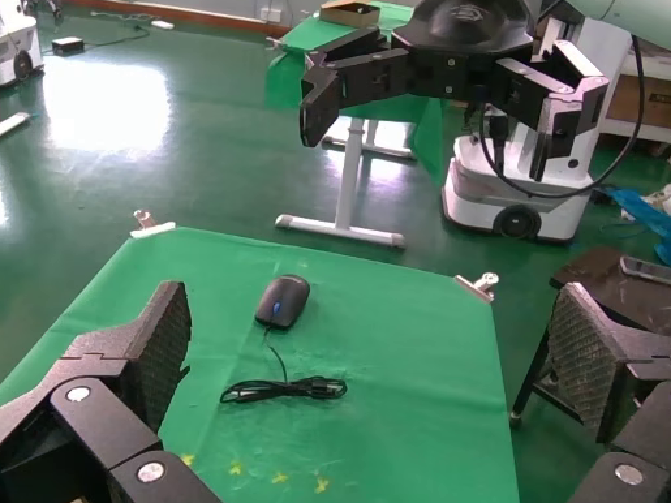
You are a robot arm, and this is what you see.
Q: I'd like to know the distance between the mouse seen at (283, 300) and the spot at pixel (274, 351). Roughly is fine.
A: 79 millimetres
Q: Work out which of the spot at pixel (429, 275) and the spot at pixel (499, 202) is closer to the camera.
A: the spot at pixel (429, 275)
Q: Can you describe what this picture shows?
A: A robot gripper is positioned over a table with a green covering and a wired computer mouse on it, with another robot and a second table behind.
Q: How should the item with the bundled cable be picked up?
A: Grip its body gently, not the cable.
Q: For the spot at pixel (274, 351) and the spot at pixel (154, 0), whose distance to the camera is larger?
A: the spot at pixel (154, 0)
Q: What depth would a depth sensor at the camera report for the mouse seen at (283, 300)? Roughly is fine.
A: 780 millimetres
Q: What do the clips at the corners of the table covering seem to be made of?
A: They seem to be made of shiny metal.
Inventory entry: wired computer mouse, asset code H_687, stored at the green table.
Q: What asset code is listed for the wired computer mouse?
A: The asset code listed is H_687.
